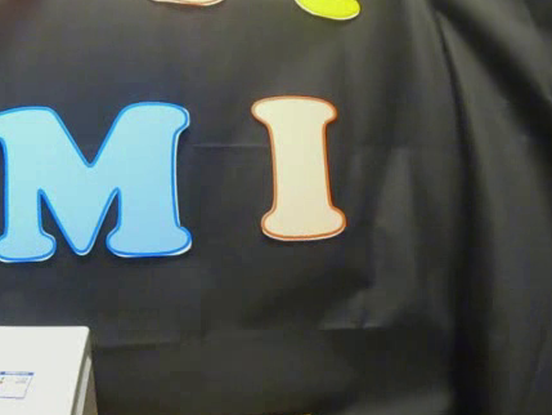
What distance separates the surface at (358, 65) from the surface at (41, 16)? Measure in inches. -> 25.4
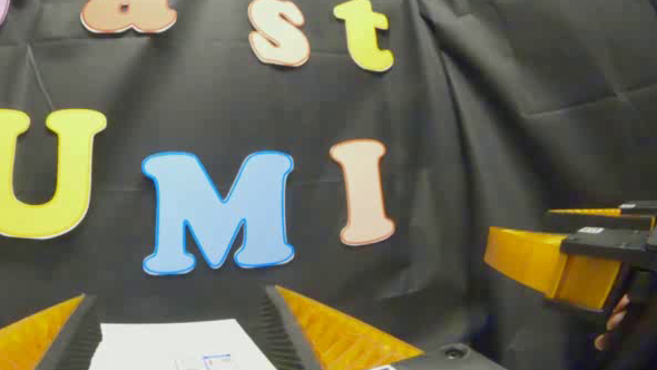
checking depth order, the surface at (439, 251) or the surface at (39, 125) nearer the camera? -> surface at (39, 125)
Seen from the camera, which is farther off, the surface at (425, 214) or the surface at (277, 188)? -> surface at (425, 214)
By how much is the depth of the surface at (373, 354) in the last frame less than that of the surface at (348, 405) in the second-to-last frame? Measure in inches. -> 26.7
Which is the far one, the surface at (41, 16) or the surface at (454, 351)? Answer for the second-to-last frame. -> surface at (454, 351)
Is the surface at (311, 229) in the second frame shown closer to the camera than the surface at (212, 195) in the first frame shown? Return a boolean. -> false
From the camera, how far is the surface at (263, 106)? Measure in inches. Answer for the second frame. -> 34.9
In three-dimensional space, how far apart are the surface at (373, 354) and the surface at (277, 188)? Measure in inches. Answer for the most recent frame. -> 30.9
